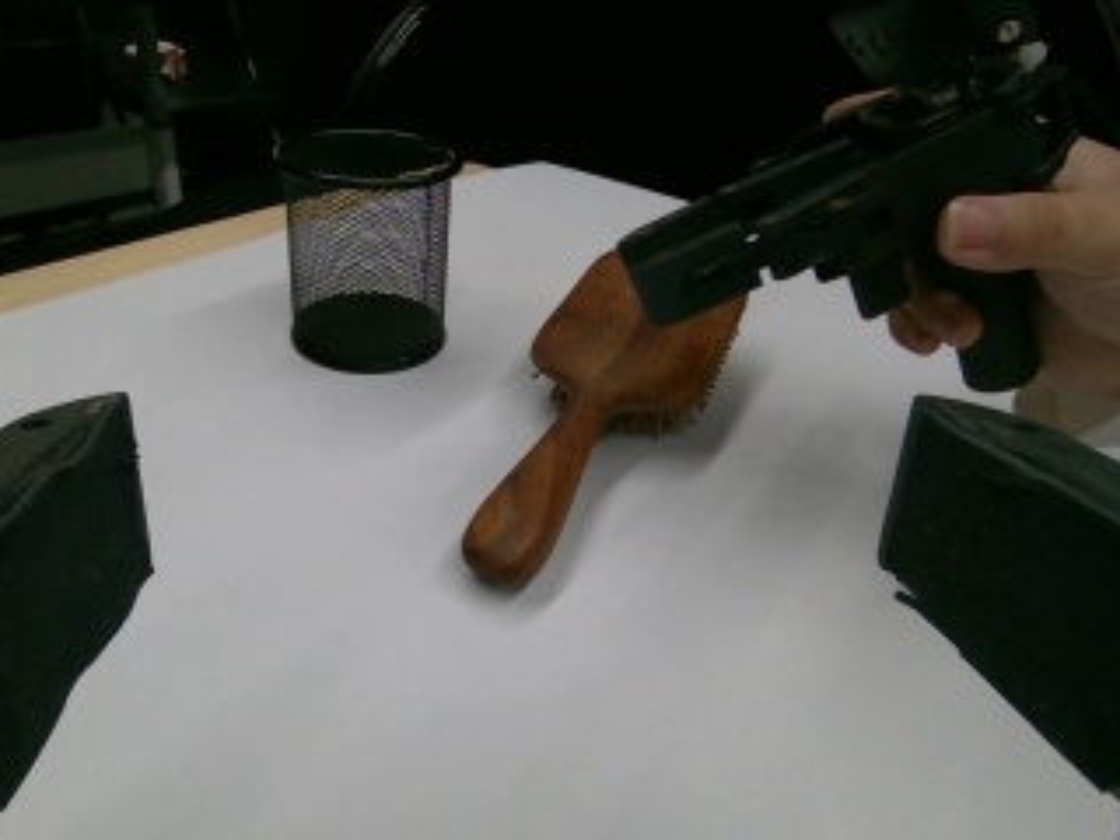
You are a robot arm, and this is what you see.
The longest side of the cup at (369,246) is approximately 12.9 centimeters.
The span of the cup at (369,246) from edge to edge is 7.6 centimeters.
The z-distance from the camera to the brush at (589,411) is 31.3 centimeters.
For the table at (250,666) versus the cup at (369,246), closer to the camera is the table.
